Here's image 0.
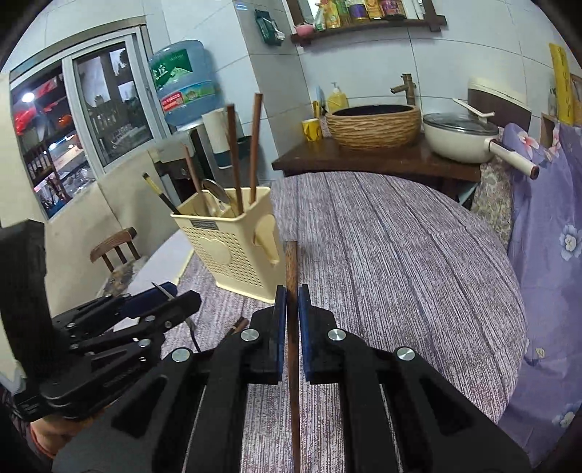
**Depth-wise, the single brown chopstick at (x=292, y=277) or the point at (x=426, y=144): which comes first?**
The single brown chopstick at (x=292, y=277).

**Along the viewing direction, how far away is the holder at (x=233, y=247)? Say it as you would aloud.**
Twenty-six centimetres.

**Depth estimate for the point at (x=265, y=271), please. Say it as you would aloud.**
Twenty-eight centimetres.

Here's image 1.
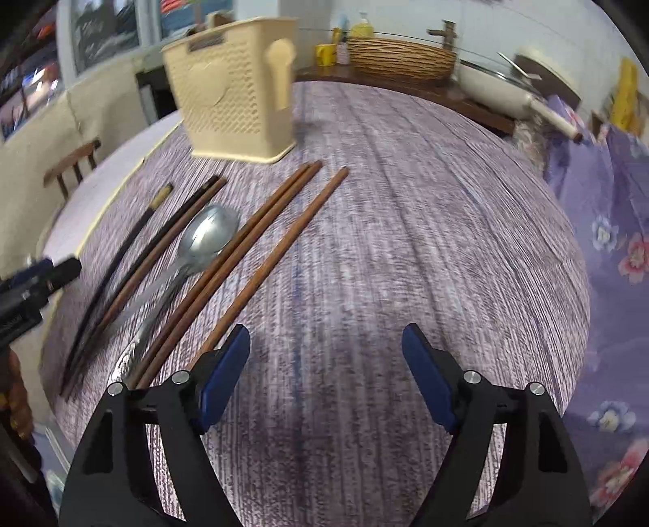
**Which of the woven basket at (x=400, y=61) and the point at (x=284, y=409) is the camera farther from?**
The woven basket at (x=400, y=61).

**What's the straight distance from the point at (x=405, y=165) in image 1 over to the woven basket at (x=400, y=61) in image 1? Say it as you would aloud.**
Fifty-six centimetres.

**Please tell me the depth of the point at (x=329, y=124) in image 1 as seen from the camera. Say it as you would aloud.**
Thirty-one centimetres.

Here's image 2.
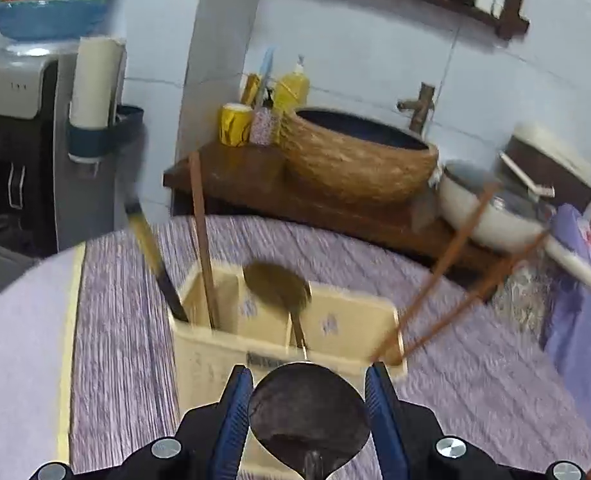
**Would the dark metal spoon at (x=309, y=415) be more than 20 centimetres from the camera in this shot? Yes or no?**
No.

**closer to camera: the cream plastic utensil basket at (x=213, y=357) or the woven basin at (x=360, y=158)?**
The cream plastic utensil basket.

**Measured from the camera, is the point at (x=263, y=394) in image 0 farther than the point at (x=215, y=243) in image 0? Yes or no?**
No.

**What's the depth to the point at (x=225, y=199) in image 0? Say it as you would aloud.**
Thirty centimetres.

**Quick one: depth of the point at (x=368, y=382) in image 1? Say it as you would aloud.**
Eleven centimetres.

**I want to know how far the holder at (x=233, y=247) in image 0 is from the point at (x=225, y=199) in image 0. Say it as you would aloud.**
Eight centimetres.

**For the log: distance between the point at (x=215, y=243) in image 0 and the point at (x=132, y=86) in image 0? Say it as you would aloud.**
One hundred fourteen centimetres.

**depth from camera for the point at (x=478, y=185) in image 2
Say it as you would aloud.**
Seventy-seven centimetres.

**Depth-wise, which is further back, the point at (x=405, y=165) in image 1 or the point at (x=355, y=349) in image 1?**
The point at (x=405, y=165) in image 1.

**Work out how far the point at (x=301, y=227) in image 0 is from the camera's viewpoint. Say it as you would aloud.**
Forty-five centimetres.

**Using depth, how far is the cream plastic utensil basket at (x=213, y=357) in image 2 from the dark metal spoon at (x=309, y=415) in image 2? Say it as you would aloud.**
Eleven centimetres.

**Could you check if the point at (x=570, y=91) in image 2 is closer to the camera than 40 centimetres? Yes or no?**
No.

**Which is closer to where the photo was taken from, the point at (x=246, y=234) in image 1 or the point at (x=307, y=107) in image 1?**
The point at (x=246, y=234) in image 1.

